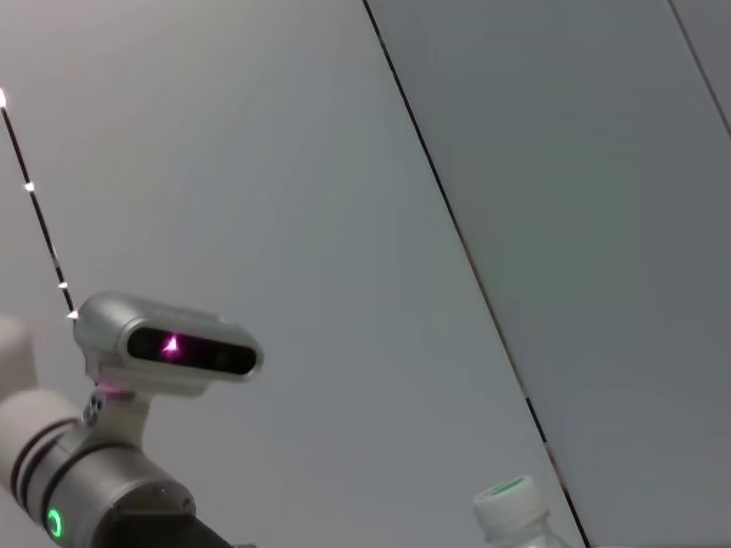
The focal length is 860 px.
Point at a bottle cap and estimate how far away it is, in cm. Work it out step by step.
Location: (508, 505)
Opposite edges: (478, 521), (539, 492)
Size in the image = sqrt((539 - 478)^2 + (521 - 492)^2) = 68 px
Actual size: about 3.1 cm
Depth = focal length * actual size / size in the image = 860 * 3.1 / 68 = 39.2 cm
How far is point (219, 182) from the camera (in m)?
0.922
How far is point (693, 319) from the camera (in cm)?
74.0
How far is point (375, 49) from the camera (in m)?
1.043
